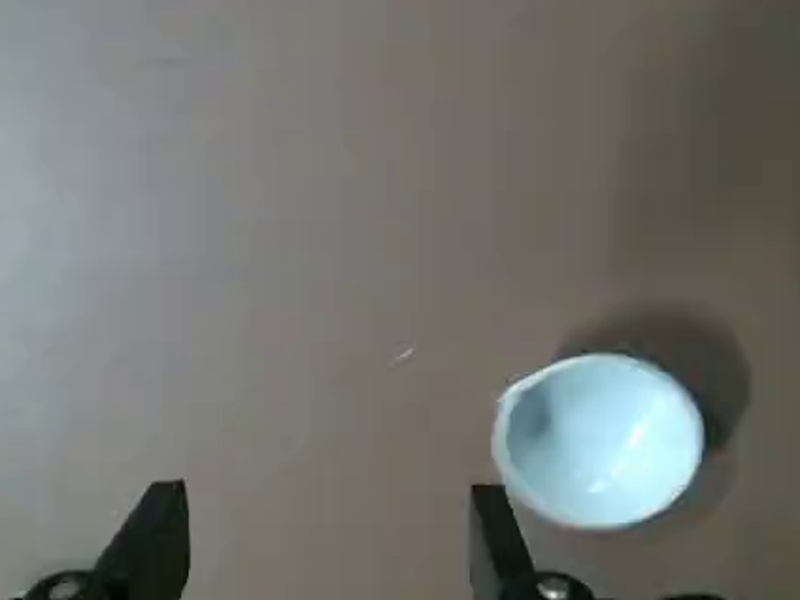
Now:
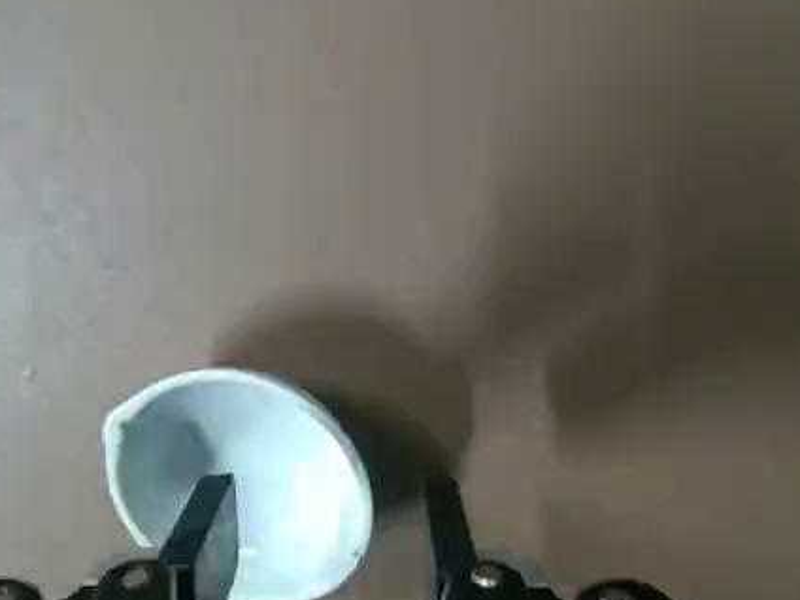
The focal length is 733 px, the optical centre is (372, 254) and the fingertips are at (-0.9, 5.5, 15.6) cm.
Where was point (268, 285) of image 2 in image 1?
[609, 302]
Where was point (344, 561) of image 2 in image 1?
[676, 486]
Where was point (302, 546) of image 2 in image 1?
[645, 475]
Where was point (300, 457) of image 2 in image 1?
[643, 412]
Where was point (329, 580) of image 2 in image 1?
[664, 500]
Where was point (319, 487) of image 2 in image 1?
[658, 431]
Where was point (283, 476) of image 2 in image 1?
[628, 427]
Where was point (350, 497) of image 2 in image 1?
[684, 437]
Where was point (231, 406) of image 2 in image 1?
[593, 379]
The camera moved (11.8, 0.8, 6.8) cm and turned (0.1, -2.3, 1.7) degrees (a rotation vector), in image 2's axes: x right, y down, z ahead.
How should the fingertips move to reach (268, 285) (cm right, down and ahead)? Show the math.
Match in image 1: (609, 302)
Lens distortion: small
Without the rotation = (609, 302) rotated by (-0.1, 2.3, -1.7) degrees = (643, 296)
Parallax in x = 643 − 268 = 375 px
Pixels from centre = 643 − 372 = 271 px
Depth = (focal length × move right − pixels from centre × move ahead) / parallax = (733 × 11.8 − 271 × 6.8) / 375 = (8649.4 − 1842.8) / 375 = 6806.6 / 375 = 18.2 cm
Right of the camera = (x − centre x) × depth / focal length = (268 − 372) × 18.2 / 733 = -2.6 cm
Down from the camera = (y − centre y) × depth / focal length = (285 − 254) × 18.2 / 733 = 0.8 cm
Offset = (right, down, depth) − fingertips = (-2.6, 0.8, 18.2) − (-0.9, 5.5, 15.6) = (-1.7, -4.7, 2.6) cm
Between the fingers? no
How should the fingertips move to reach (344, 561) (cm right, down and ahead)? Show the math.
Match in image 1: (676, 486)
Lens distortion: small
Without the rotation = (676, 486) rotated by (-0.1, 2.3, -1.7) degrees = (718, 482)
Parallax in x = 718 − 344 = 374 px
Pixels from centre = 718 − 372 = 346 px
Depth = (focal length × move right − pixels from centre × move ahead) / parallax = (733 × 11.8 − 346 × 6.8) / 374 = (8649.4 − 2352.8) / 374 = 6296.6 / 374 = 16.8 cm
Right of the camera = (x − centre x) × depth / focal length = (344 − 372) × 16.8 / 733 = -0.6 cm
Down from the camera = (y − centre y) × depth / focal length = (561 − 254) × 16.8 / 733 = 7.0 cm
Offset = (right, down, depth) − fingertips = (-0.6, 7.0, 16.8) − (-0.9, 5.5, 15.6) = (0.3, 1.5, 1.2) cm
Between the fingers? maybe
